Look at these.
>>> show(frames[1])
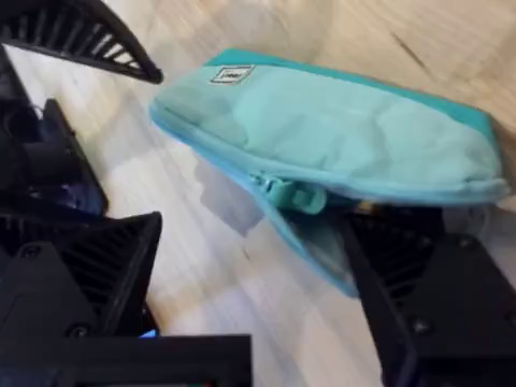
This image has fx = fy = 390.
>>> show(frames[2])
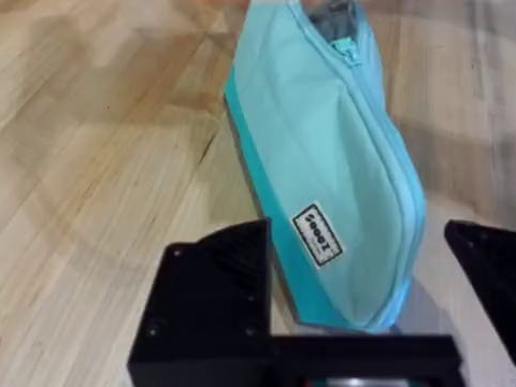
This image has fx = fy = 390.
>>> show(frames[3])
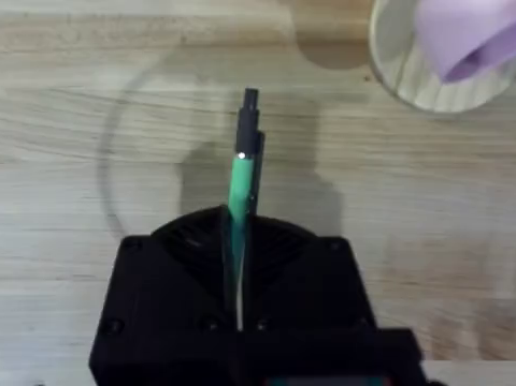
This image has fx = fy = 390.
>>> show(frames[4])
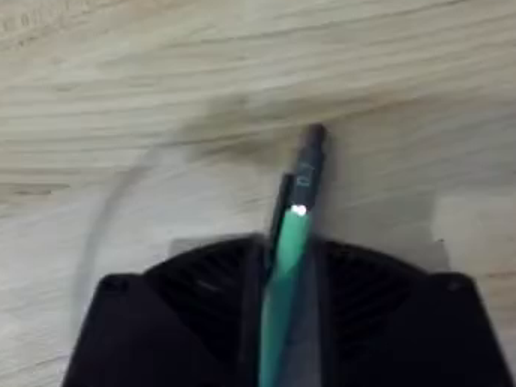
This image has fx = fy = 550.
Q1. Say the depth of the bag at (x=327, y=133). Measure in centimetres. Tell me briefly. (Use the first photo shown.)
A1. Roughly 19.7 cm from the viewpoint.

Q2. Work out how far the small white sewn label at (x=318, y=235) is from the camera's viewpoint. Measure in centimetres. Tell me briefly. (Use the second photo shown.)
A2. 21.6 cm.

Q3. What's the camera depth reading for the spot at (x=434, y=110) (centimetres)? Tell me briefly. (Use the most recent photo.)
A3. It's 20.7 cm away.

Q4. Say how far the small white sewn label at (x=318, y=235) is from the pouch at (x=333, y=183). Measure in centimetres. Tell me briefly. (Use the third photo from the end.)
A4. They're about 3.0 cm apart.

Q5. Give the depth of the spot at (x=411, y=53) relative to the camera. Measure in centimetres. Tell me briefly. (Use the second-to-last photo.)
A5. Maybe 24.6 cm.

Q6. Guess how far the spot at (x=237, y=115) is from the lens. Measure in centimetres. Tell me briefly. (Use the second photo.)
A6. That's 28.9 cm.

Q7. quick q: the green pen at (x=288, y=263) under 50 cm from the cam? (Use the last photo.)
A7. Yes

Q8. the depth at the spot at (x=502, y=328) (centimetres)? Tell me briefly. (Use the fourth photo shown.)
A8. 19.9 cm from the camera.

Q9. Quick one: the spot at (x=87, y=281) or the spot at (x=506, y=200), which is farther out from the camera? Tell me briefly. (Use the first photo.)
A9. The spot at (x=506, y=200) is the more distant one.

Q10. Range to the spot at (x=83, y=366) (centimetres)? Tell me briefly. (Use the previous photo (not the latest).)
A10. Maybe 27.0 cm.

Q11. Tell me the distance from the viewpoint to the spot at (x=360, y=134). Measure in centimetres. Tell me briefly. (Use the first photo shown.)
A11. Looks like 18.9 cm.

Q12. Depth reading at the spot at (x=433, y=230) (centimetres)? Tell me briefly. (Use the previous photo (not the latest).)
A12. 27.7 cm or so.

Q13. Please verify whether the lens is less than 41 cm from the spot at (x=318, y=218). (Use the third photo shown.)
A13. Yes

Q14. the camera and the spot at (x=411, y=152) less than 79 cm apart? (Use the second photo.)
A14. Yes

